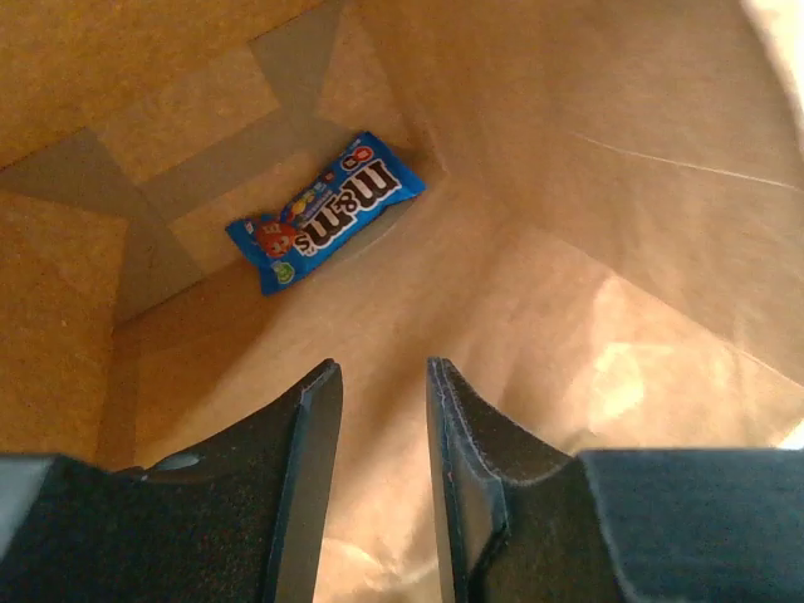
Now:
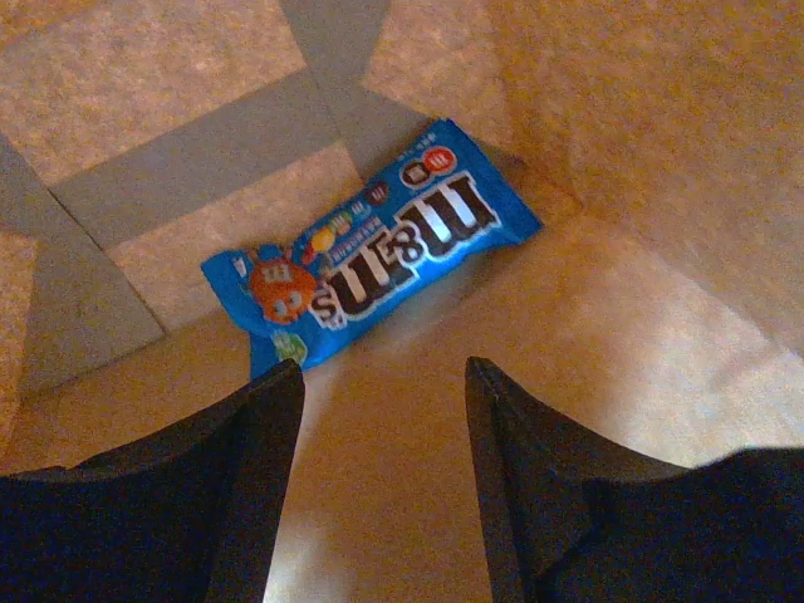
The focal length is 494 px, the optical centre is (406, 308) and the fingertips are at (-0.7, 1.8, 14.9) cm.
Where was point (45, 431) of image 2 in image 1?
[131, 347]
